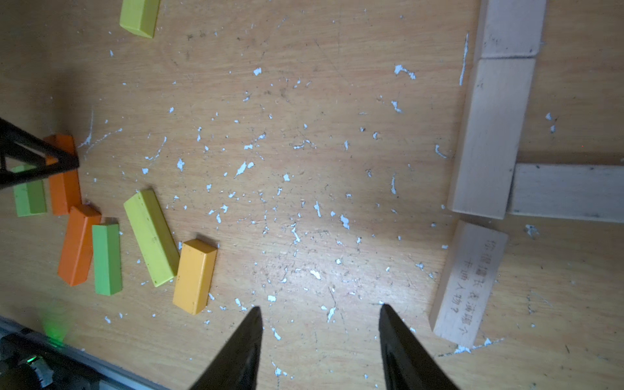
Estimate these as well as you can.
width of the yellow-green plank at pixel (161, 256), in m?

0.033 m

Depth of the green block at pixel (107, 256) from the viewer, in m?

0.243 m

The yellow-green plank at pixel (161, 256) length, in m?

0.089 m

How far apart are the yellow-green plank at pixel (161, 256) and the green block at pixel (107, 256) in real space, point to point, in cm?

8.4 cm

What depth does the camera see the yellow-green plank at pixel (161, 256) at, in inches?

8.5 in

